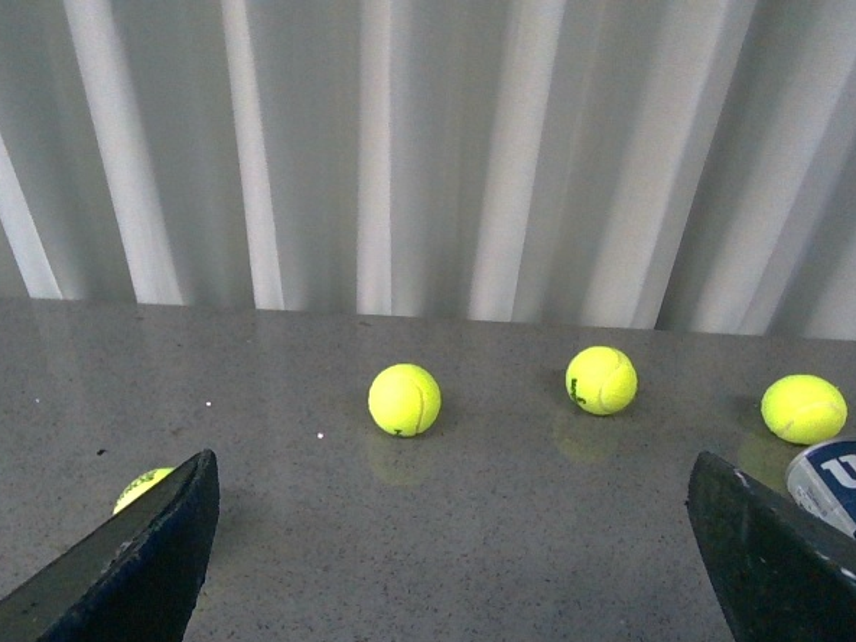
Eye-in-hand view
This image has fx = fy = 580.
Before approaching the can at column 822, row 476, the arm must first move ten inches right and seven inches down.
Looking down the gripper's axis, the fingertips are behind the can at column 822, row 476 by eight inches.
